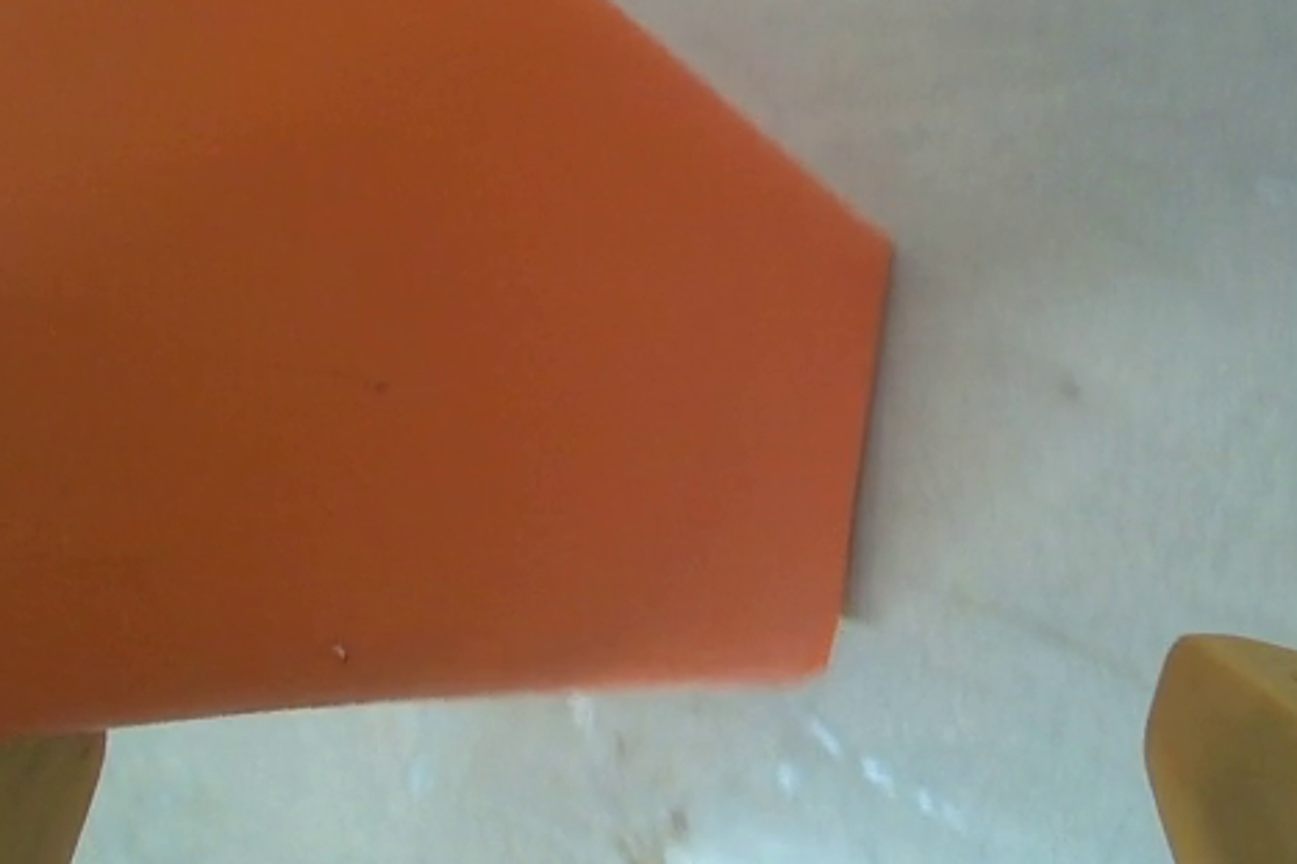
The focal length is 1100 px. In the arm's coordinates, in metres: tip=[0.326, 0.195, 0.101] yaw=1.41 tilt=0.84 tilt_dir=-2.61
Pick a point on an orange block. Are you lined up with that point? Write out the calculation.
Orange block: at (268, 309)
Where the gripper would land if lowered vertically: (966, 583)
Error right in the image ≈ -0.011 m
Error up in the image ≈ 0.030 m
Image right, in the arm's axes = (cos(yaw), sin(yaw)) = (cos(1.41), sin(1.41)) = (0.160, 0.987)
Image up, in the arm's axes = (-sin(yaw), cos(yaw)) = (-0.987, 0.160)
Move = error right · image right + error up · image up = -0.011 · (0.160, 0.987) + 0.030 · (-0.987, 0.160) = (-0.031, -0.006) m
Target = tip + move = (0.326, 0.195) + (-0.031, -0.006) = (0.295, 0.189) m
Length of the move = √((-0.031)² + (-0.006)²) = 0.032 m
Lined up (within 0.02 m)? 0.032 ≥ 0.02, so no
